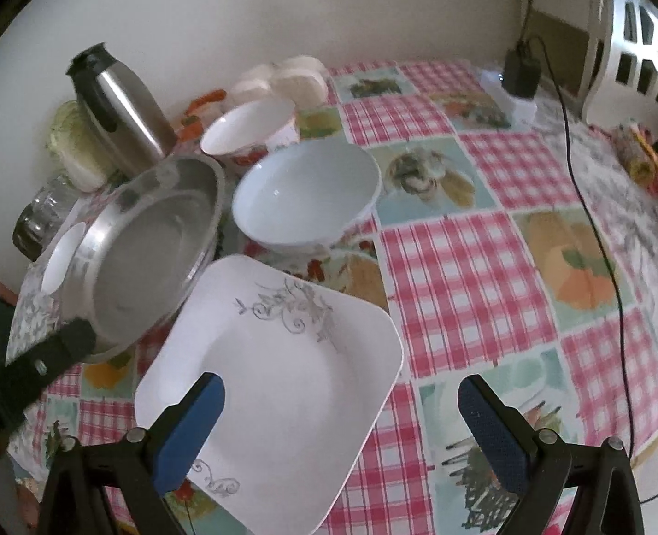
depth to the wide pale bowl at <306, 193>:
0.241 m
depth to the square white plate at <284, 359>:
0.190 m
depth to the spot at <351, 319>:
0.175 m
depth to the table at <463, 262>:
0.206 m
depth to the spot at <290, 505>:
0.123 m
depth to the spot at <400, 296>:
0.204 m
